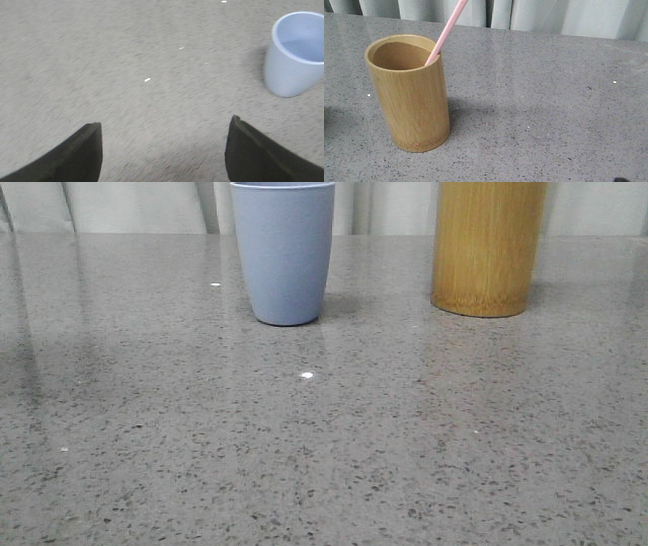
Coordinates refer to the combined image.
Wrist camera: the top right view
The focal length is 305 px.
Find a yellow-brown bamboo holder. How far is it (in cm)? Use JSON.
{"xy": [409, 94], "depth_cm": 33.5}
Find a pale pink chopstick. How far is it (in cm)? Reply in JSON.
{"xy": [451, 22], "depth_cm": 31.9}
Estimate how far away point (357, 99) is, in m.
0.473
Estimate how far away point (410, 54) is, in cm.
38.0
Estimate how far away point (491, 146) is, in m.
0.423
